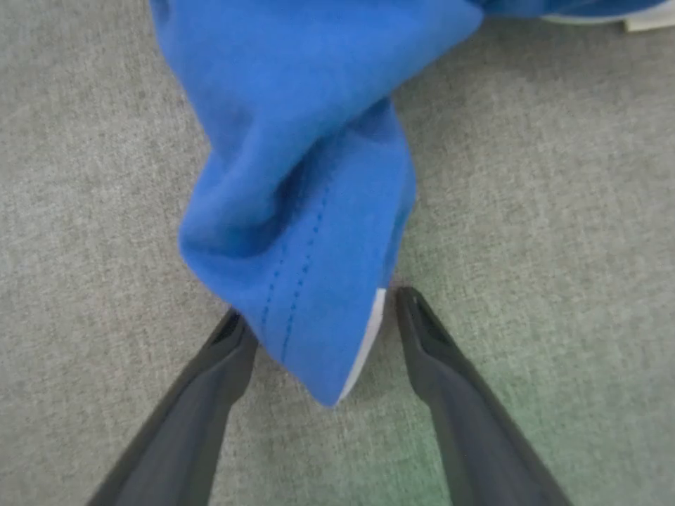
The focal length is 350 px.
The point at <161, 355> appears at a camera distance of 102 mm.
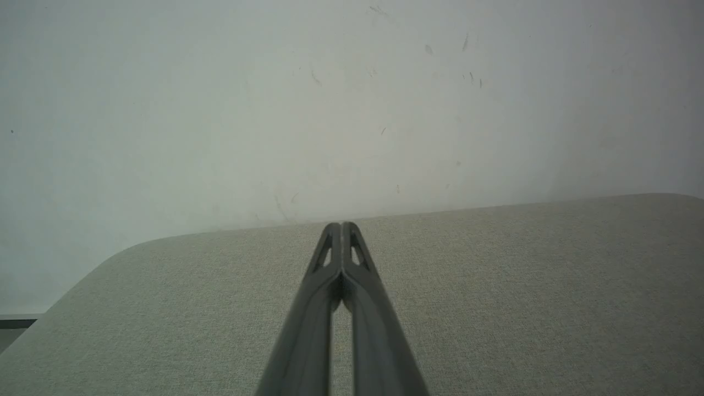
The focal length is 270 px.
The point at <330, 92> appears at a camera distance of 474 mm.
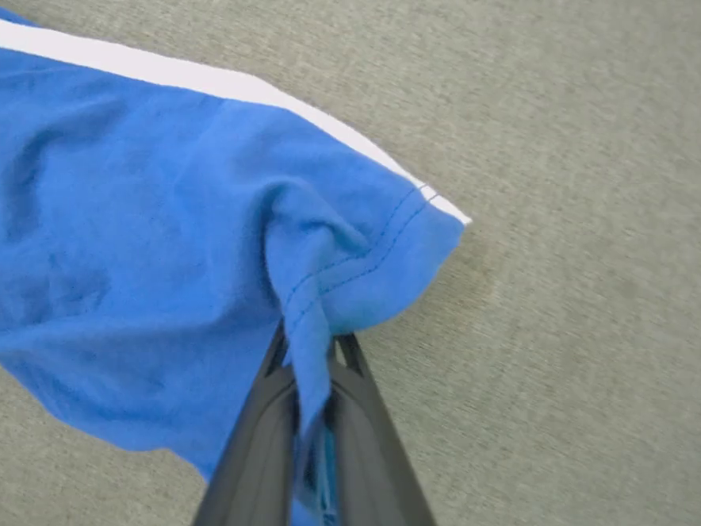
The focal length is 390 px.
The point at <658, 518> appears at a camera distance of 184 mm.
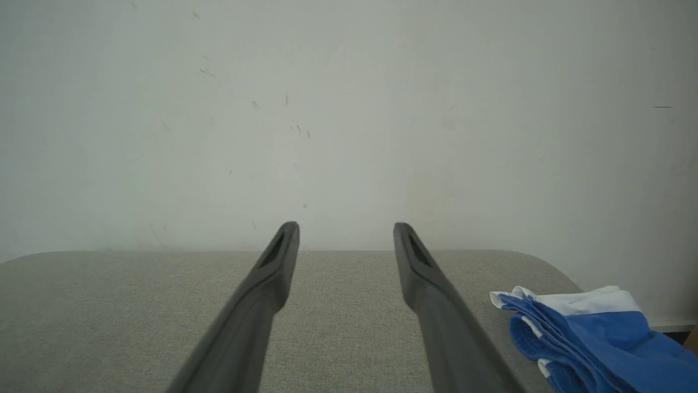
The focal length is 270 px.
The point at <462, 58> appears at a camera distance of 454 mm.
